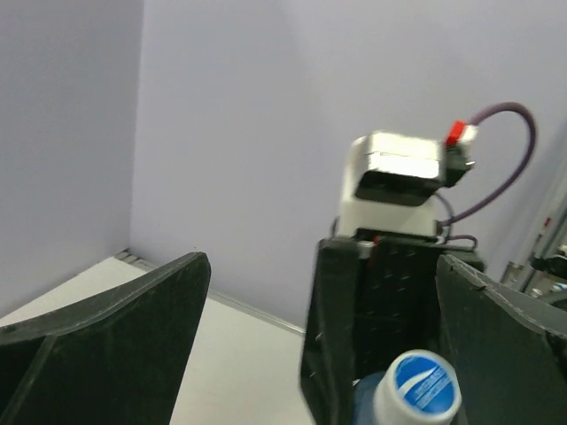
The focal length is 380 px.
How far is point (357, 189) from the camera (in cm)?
20.6
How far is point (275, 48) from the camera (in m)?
0.853
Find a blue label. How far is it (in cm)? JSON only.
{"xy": [423, 380], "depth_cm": 16.2}
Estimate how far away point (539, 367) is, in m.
0.073
